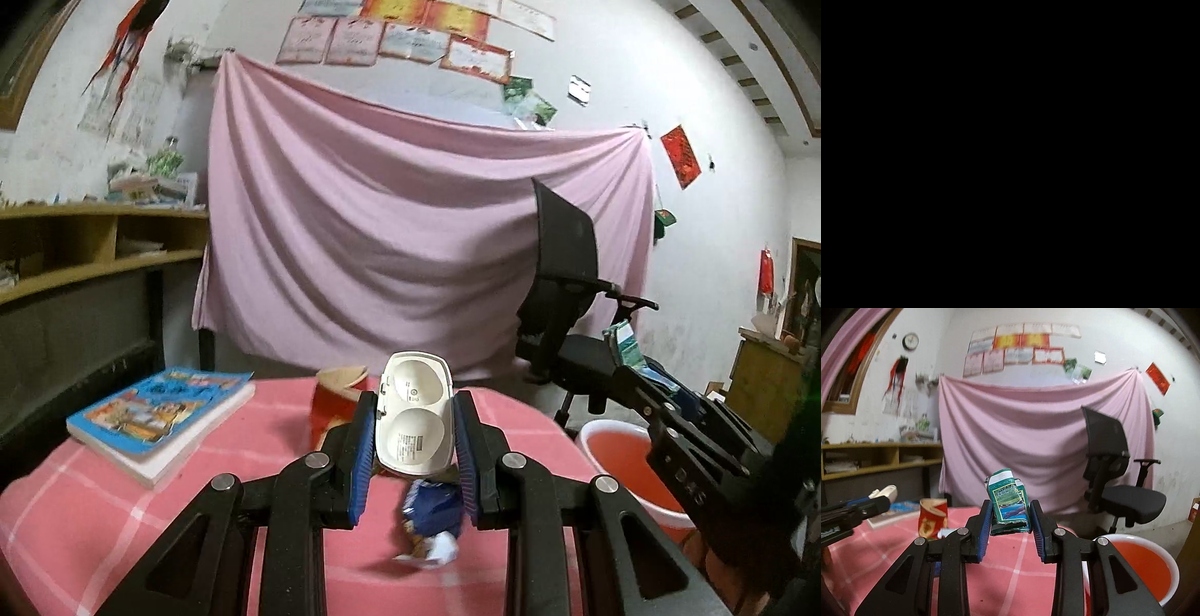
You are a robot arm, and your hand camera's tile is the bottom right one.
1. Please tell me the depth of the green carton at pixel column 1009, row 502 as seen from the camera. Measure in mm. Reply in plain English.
Relative to the camera, the green carton at pixel column 1009, row 502 sits at a depth of 114 mm.
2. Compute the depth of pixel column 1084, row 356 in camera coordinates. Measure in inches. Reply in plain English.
Relative to the camera, pixel column 1084, row 356 sits at a depth of 35.1 in.
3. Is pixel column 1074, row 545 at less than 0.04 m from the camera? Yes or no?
No
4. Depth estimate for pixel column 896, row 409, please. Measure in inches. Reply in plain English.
The depth of pixel column 896, row 409 is 36.0 in.
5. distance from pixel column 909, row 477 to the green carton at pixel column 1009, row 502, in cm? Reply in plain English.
A straight line from pixel column 909, row 477 to the green carton at pixel column 1009, row 502 would be 141.7 cm long.
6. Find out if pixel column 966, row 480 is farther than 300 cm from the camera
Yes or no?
No
